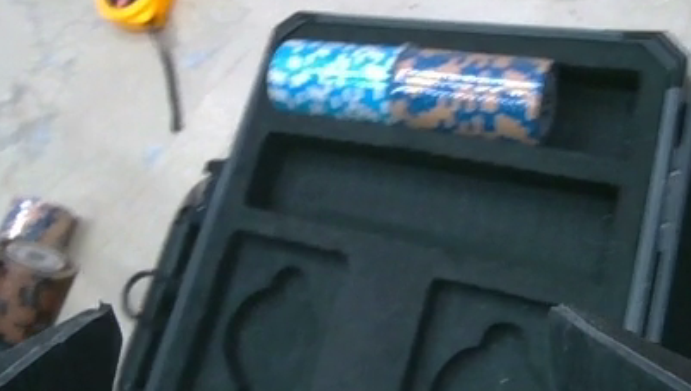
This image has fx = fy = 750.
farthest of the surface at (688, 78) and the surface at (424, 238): The surface at (424, 238).
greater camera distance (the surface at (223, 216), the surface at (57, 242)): The surface at (57, 242).
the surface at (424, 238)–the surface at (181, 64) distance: 23.4 centimeters.
